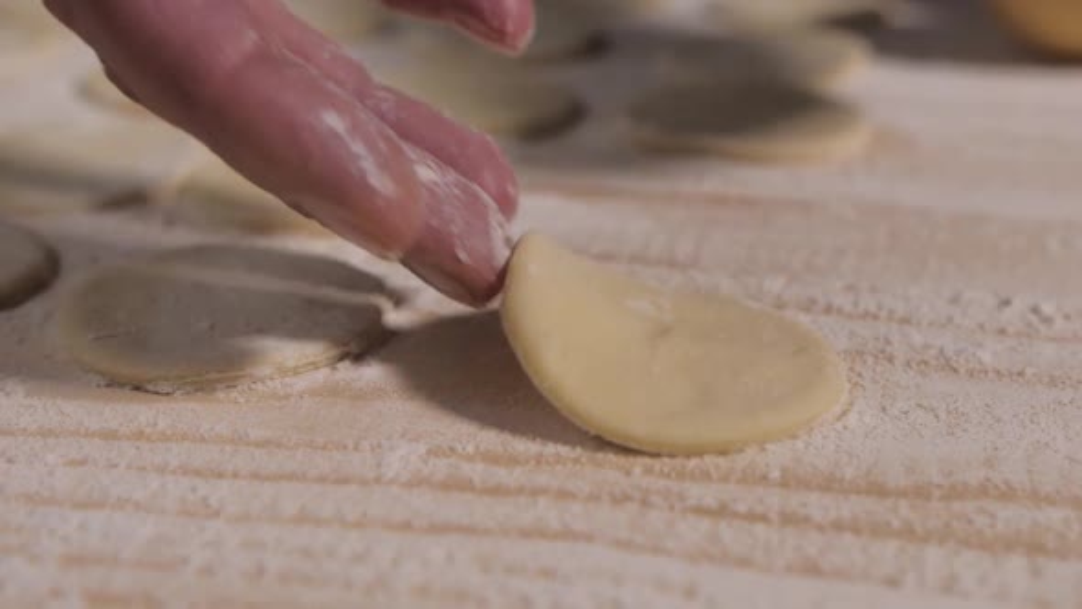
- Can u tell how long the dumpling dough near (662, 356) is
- 6.3 centimeters
